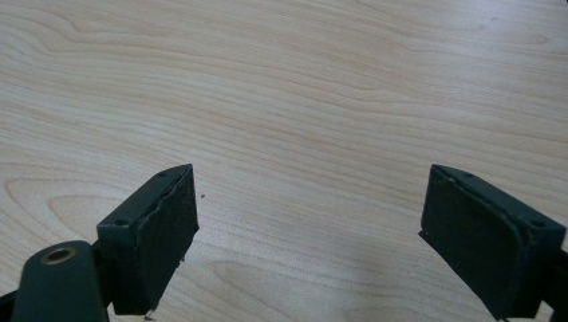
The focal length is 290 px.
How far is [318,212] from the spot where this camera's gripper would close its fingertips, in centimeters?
3.3

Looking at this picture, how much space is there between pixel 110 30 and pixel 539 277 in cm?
26.8

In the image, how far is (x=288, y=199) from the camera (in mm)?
142

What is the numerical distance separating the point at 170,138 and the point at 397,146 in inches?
4.92

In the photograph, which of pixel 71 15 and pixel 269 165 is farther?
pixel 71 15

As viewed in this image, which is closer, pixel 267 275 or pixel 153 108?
pixel 267 275

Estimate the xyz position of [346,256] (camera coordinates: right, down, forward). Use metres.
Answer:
(0.028, 0.042, 0.128)

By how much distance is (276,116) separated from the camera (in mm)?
170

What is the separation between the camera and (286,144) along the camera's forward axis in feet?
0.525

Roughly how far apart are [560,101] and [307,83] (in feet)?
0.508

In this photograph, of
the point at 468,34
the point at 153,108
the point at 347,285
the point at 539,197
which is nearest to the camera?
the point at 347,285

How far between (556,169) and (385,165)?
0.294 feet

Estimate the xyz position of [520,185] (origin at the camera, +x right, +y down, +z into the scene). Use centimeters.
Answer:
(12.0, 1.3, 14.6)

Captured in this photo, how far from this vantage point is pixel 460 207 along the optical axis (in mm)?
78

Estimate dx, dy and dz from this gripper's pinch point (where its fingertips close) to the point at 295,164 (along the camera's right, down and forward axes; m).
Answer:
(-0.003, -0.005, 0.041)

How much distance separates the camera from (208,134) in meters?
0.163

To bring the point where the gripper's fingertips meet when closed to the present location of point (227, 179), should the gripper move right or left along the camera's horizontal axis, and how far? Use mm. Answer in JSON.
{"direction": "left", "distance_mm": 37}

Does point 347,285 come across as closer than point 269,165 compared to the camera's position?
Yes

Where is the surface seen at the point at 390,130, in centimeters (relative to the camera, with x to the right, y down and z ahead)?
(6.1, -1.7, 16.5)

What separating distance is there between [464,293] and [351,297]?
1.85 inches

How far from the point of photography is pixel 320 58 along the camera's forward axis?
0.198 m

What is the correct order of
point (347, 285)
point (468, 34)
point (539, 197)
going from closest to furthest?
1. point (347, 285)
2. point (539, 197)
3. point (468, 34)

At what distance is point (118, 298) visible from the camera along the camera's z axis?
0.066 m

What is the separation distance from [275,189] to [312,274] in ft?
0.142

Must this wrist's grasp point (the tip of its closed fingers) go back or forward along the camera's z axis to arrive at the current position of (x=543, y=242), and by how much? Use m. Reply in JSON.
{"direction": "back", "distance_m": 0.053}

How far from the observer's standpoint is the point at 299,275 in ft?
0.406

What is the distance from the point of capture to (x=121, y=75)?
0.189 metres
